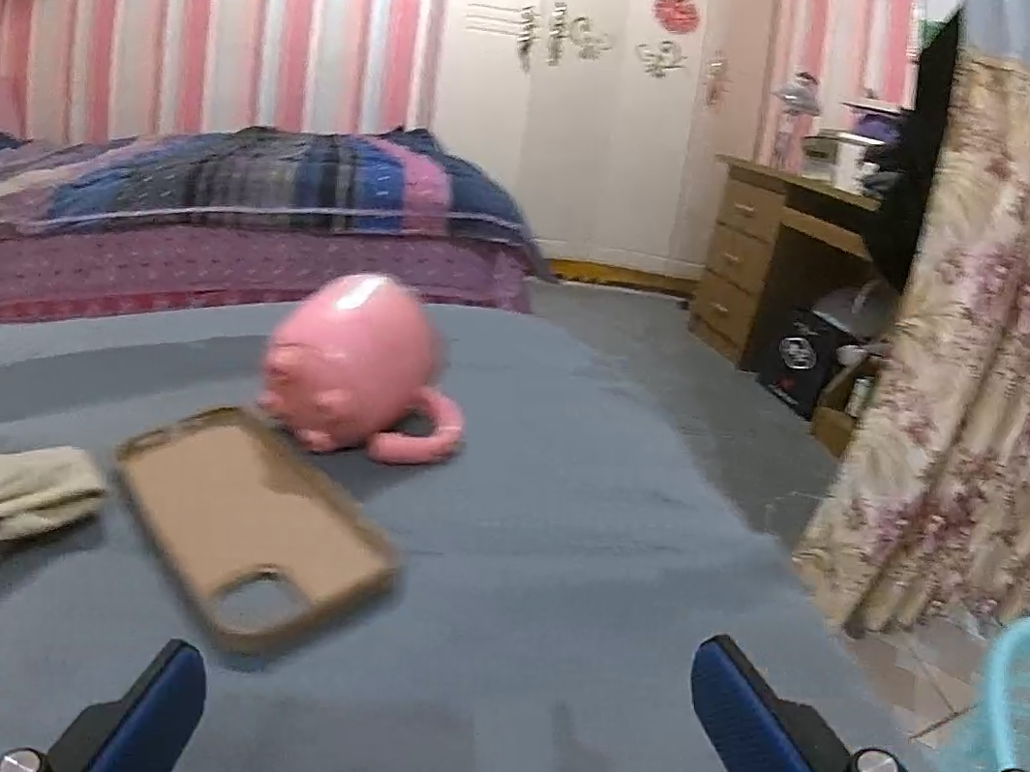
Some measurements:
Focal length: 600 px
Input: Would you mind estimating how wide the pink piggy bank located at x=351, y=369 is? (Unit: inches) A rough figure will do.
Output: 4 inches
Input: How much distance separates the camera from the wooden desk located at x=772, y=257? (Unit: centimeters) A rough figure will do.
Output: 171 centimeters
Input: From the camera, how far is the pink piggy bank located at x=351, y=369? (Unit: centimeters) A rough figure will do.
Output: 26 centimeters
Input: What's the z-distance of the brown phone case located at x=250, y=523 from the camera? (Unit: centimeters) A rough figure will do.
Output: 24 centimeters
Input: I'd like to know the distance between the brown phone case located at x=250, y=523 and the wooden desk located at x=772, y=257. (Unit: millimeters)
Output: 2028 millimeters
